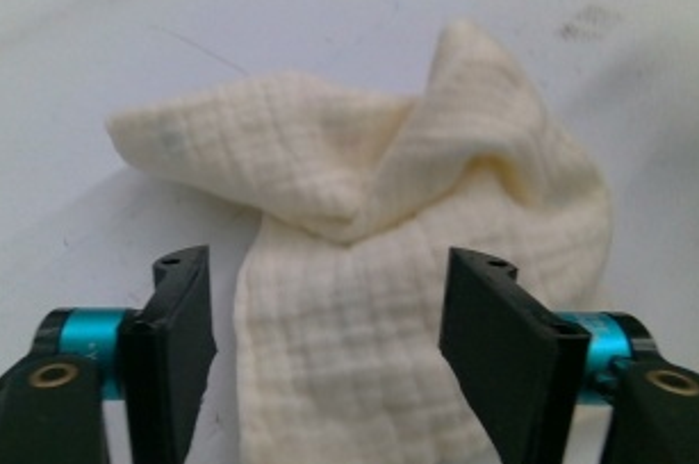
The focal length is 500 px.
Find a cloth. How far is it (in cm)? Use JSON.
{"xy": [379, 210], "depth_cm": 17.1}
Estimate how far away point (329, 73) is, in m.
0.263
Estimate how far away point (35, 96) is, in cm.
24.6
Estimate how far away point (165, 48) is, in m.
0.271
